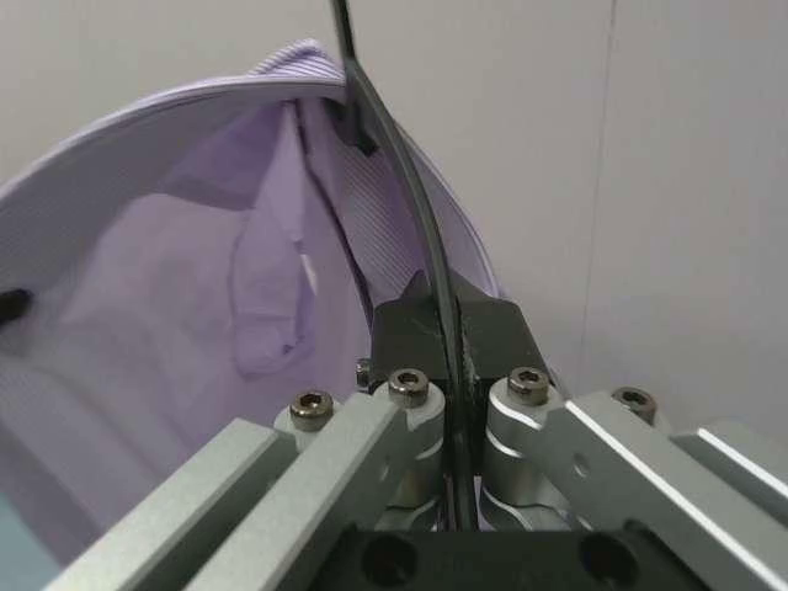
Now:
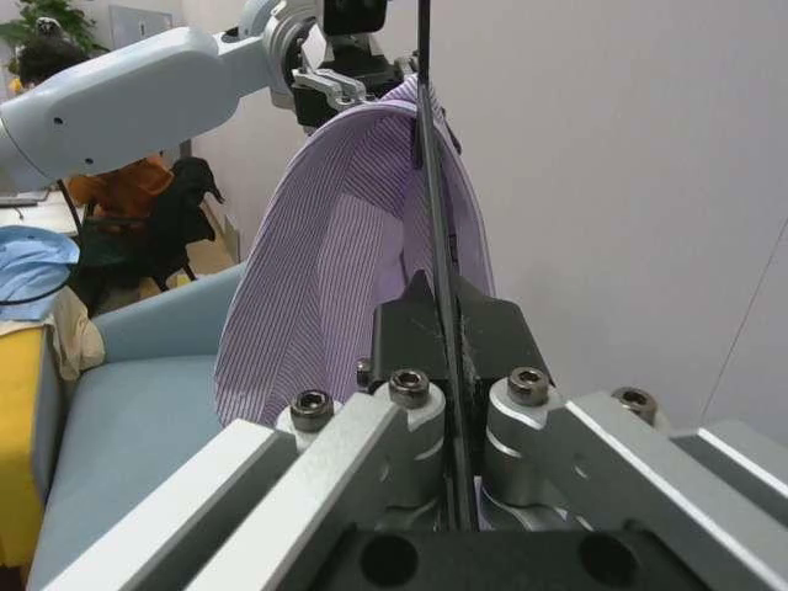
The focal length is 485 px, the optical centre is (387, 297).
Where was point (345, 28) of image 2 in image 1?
out of view
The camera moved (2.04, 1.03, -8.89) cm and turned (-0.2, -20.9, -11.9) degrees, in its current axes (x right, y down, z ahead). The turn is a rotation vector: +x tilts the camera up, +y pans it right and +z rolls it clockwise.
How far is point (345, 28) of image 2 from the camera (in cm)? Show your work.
In image 1: out of view, so can't triangulate
Depth by eye ≈ 34.9 cm
